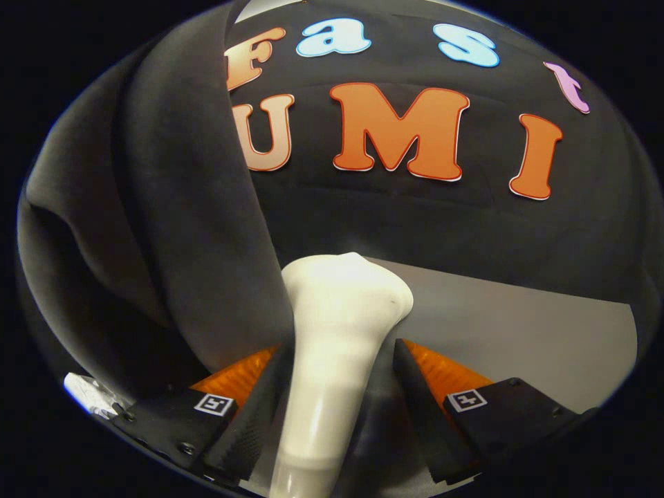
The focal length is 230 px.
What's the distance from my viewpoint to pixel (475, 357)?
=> 13.6 centimeters.
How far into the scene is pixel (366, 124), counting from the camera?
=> 62.8 centimeters.
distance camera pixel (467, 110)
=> 49.1 centimeters.
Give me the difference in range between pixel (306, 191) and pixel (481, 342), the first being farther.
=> 69.1 centimeters.
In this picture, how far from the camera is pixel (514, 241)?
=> 67.1 centimeters.
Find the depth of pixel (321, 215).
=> 88.1 centimeters.
